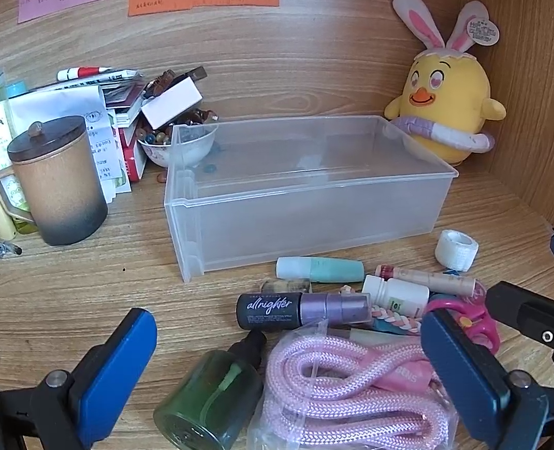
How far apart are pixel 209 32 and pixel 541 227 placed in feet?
1.71

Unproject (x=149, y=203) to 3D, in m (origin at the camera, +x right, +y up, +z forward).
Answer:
(-0.147, 0.024, 0.346)

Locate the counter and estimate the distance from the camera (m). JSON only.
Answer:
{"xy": [81, 300], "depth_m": 0.229}

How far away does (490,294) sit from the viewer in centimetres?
12.1

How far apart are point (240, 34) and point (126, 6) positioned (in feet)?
0.55

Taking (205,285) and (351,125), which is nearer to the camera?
(205,285)

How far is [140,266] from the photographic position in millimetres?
265

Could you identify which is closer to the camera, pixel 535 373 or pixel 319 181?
pixel 535 373

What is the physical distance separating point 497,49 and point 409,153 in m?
0.26

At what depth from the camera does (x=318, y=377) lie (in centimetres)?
16.8

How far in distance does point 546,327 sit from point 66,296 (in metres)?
0.33

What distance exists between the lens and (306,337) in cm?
18.3

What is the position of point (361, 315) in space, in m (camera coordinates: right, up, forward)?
(0.052, -0.056, 0.188)

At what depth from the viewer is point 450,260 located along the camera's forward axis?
251mm

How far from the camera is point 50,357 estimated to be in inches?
7.13

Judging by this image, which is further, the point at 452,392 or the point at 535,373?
the point at 535,373

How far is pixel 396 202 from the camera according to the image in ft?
0.87

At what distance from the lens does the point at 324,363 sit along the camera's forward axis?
174mm
